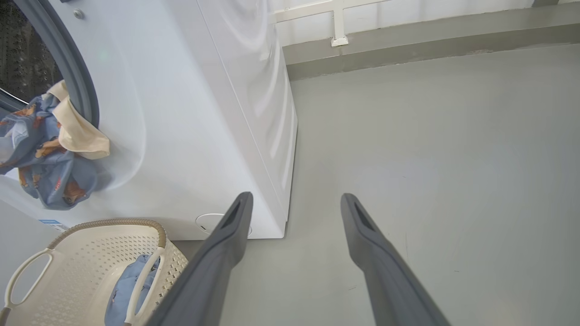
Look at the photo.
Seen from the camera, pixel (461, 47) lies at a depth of 78 cm.
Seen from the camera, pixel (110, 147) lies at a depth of 32 cm.
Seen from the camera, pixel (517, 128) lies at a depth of 51 cm.
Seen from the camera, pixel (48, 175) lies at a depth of 30 cm.
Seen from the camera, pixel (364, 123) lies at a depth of 66 cm.
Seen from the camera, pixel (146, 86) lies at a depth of 22 cm.
